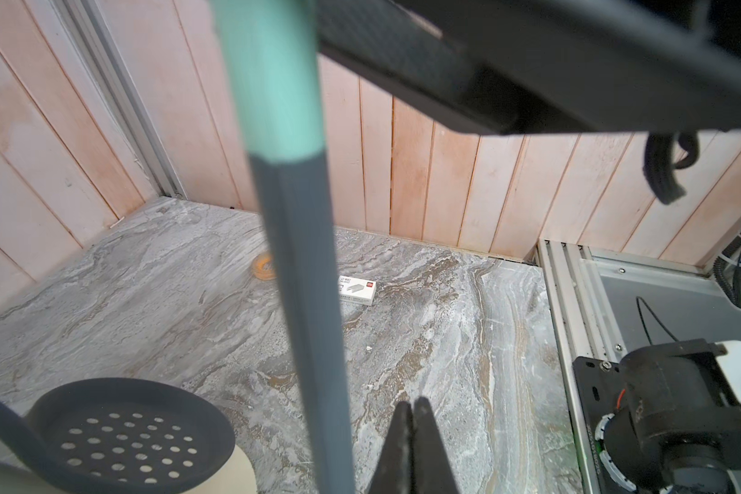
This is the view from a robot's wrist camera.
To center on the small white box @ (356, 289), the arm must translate left.
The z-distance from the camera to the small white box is 432 mm.
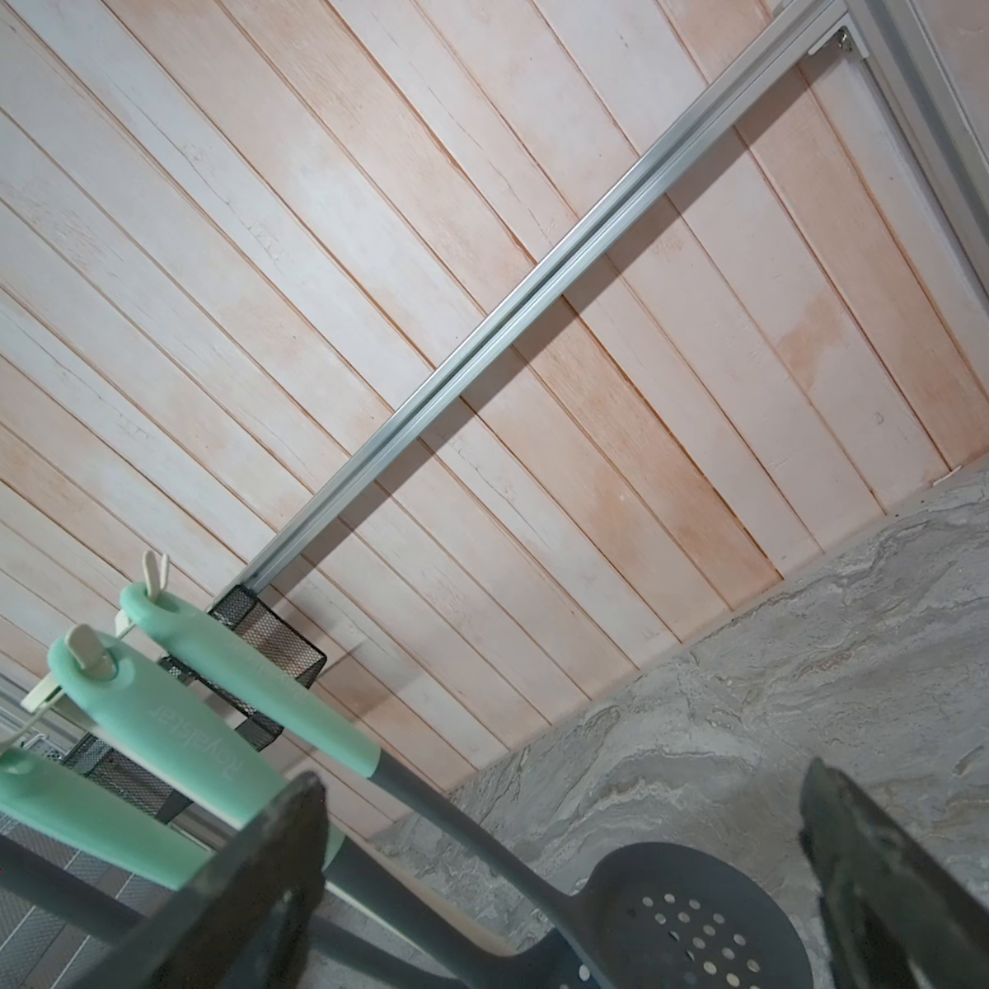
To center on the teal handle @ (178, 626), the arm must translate left.
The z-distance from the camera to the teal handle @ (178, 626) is 195 mm.
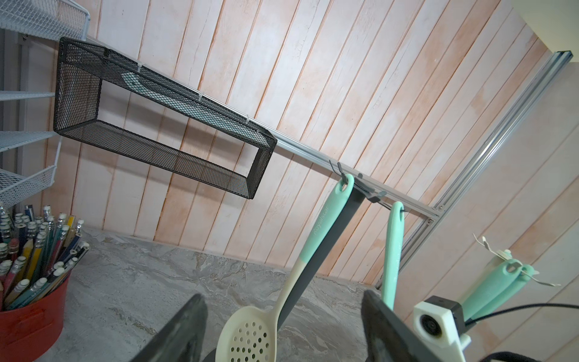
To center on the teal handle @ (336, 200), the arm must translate right.
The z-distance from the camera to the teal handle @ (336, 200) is 208 mm.
